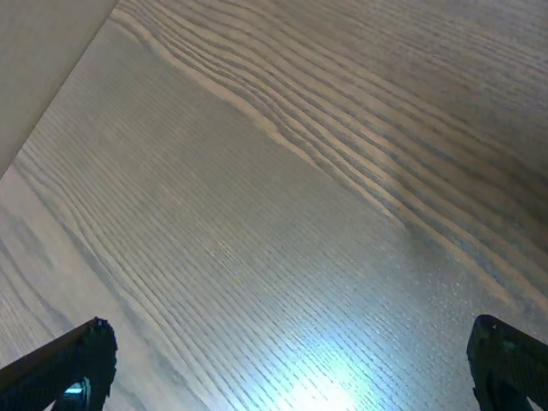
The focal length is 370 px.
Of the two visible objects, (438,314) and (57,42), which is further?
(57,42)

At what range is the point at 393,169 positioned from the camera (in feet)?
0.815

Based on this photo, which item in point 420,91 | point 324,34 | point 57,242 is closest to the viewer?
point 420,91

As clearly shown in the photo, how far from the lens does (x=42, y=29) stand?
1.188 feet

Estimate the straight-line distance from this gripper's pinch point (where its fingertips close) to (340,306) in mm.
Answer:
161

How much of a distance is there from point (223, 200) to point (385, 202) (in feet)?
0.412

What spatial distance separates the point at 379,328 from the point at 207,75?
0.808 ft

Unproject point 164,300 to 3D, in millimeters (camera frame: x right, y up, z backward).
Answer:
(-88, -77, -303)

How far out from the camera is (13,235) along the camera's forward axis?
1.284 feet

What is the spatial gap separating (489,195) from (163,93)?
0.279 metres

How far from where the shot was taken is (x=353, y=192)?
0.842 feet

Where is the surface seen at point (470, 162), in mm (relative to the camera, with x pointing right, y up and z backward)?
(124, 27, -230)

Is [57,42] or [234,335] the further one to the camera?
[57,42]

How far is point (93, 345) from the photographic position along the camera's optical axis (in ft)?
0.294

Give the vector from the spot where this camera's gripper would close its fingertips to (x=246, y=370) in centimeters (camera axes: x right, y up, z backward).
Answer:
(-2.2, -8.4, -17.0)

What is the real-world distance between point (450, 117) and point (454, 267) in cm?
9.8

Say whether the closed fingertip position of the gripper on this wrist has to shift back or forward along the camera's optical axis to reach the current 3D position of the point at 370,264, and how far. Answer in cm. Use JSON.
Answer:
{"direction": "forward", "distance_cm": 14.9}

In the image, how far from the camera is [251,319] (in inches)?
10.64

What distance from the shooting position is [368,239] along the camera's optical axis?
24.7 cm

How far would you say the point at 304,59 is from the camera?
0.290 metres

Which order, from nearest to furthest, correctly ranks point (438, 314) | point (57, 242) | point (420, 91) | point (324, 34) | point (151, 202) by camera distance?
point (438, 314), point (420, 91), point (324, 34), point (151, 202), point (57, 242)

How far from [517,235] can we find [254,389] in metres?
0.199

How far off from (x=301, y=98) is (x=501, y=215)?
0.524ft

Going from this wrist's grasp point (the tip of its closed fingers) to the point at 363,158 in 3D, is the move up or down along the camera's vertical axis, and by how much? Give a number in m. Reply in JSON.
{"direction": "up", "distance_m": 0.067}

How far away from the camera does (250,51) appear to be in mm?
312

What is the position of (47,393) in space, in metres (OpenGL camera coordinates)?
(-0.046, -0.038, -0.075)
